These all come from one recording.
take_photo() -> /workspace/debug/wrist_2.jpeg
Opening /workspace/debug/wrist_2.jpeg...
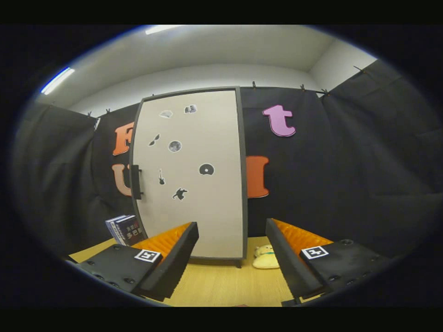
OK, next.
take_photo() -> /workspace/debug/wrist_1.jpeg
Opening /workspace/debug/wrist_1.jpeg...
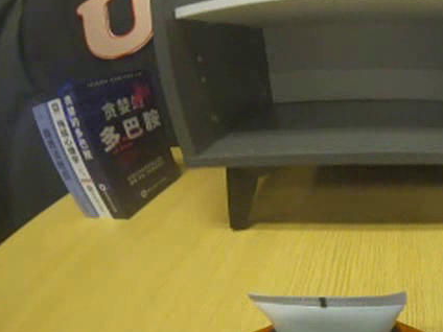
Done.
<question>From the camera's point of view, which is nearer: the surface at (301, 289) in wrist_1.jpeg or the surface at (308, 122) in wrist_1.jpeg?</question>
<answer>The surface at (301, 289) in wrist_1.jpeg.</answer>
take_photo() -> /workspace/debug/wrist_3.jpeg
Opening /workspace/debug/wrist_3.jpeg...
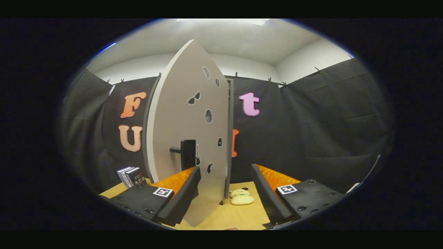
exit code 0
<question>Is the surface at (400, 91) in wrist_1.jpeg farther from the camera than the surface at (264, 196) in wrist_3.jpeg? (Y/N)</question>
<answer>Y.</answer>
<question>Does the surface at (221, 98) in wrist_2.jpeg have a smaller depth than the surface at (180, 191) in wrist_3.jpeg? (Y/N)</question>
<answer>N.</answer>
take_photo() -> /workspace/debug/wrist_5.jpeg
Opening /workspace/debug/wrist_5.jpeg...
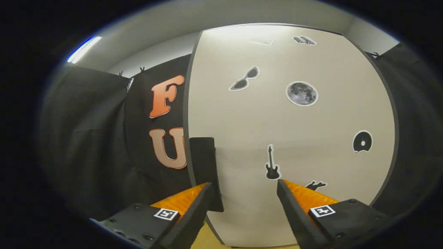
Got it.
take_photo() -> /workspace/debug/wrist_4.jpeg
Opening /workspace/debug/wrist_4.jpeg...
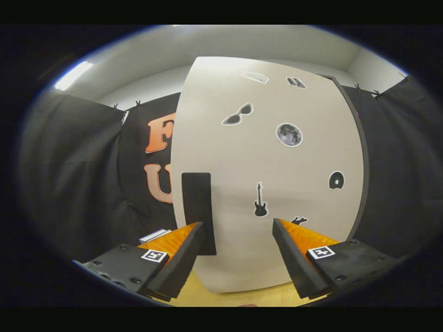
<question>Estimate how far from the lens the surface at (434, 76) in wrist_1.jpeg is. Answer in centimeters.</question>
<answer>41.2 centimeters.</answer>
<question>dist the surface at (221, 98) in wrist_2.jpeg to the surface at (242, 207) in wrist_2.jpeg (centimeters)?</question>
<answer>37.5 centimeters.</answer>
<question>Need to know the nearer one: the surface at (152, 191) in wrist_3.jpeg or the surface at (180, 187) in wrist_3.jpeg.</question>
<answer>The surface at (152, 191) in wrist_3.jpeg.</answer>
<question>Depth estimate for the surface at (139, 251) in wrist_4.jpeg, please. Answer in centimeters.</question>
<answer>7.5 centimeters.</answer>
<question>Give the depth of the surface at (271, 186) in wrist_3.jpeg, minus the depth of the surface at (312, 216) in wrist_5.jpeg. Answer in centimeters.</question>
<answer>3.1 centimeters.</answer>
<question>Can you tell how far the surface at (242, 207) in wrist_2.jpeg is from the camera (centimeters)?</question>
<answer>40.2 centimeters.</answer>
